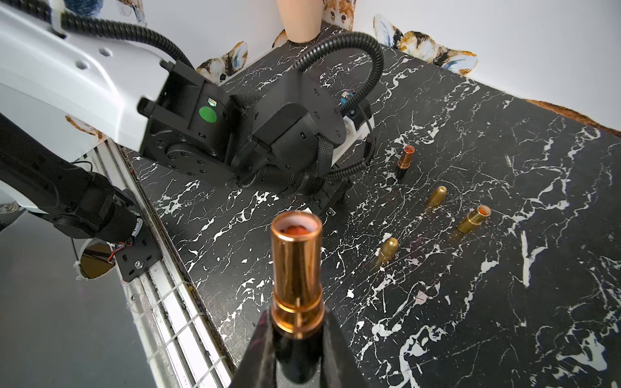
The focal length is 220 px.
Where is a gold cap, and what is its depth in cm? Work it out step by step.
Pixel: (298, 309)
Endpoints: (297, 211), (297, 339)
Size in pixels = 339 − 211 = 128 px
Actual size ≈ 4.0 cm
Depth = focal length × actual size / size in pixels = 220 × 4.0 / 128 = 6.9 cm
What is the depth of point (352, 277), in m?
0.342
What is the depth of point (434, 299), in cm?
31.1
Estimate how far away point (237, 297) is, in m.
0.354
